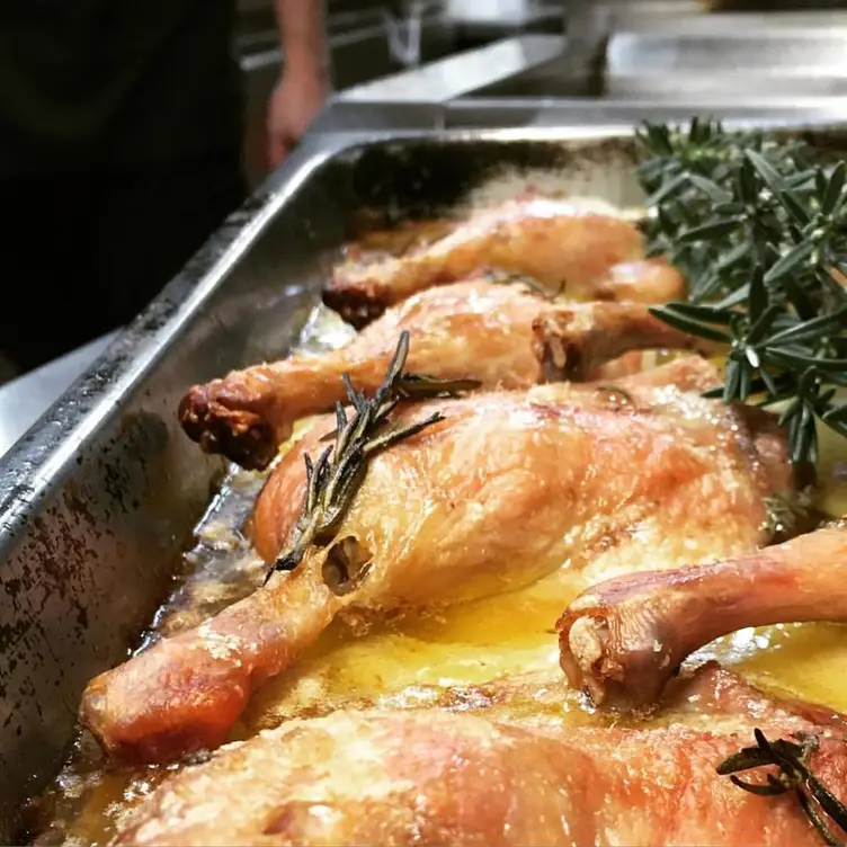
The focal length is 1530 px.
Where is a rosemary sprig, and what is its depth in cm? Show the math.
Location: (357, 451)
Edge pixels: (265, 581), (416, 374)
Apparent size = √((416 - 265)² + (581 - 374)²) = 256 px
Real size ≈ 6.5 cm
Distance = focal length · real size / apparent size = 1530 · 6.5 / 256 = 38.8 cm
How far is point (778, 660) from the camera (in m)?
0.379
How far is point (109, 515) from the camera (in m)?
0.392
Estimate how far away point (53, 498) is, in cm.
36.9
